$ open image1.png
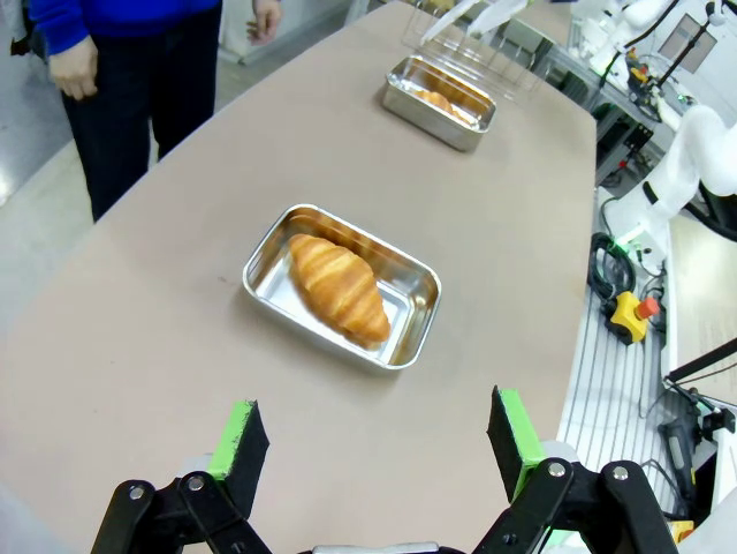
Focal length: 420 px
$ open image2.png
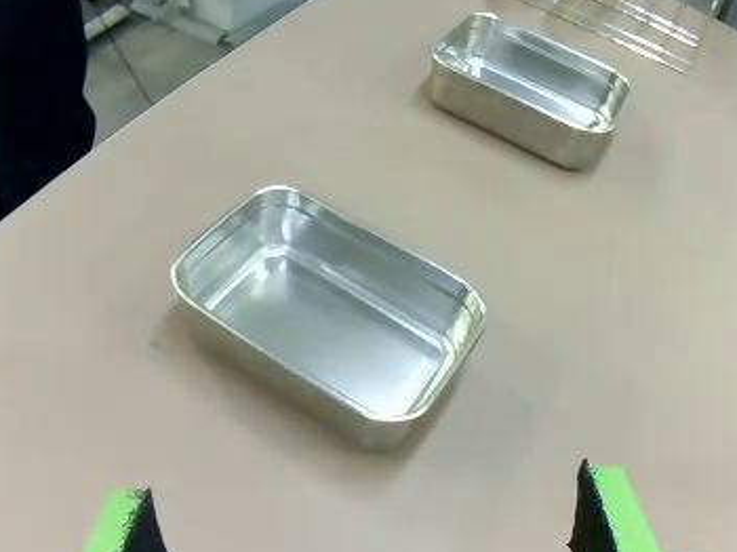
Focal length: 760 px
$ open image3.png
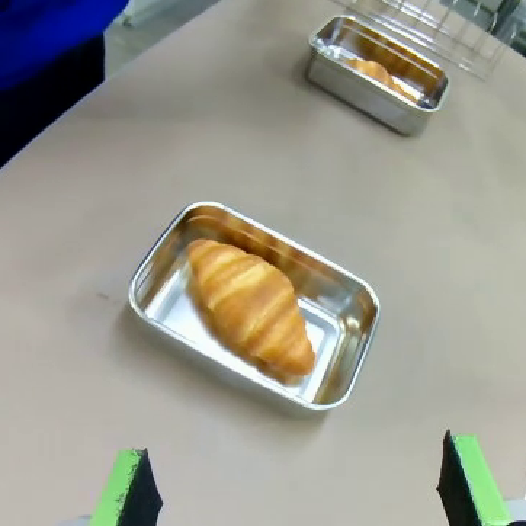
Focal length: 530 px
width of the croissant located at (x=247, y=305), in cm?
8 cm
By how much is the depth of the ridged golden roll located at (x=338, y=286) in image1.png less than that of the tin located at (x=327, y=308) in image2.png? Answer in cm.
12 cm
